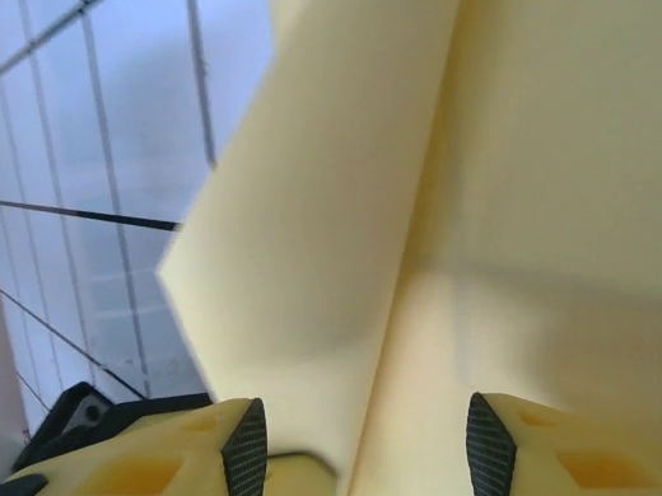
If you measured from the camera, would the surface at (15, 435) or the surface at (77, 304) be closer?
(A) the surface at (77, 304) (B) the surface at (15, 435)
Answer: A
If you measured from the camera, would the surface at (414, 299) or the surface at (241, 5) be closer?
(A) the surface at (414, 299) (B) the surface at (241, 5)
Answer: A
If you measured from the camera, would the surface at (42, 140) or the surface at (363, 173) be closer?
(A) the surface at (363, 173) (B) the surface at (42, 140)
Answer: A
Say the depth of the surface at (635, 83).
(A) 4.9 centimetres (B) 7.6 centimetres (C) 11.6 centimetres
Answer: B
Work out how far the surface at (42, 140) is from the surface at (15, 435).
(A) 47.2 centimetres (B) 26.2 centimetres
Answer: A
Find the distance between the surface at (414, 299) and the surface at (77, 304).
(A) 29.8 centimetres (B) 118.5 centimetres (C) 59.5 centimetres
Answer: A
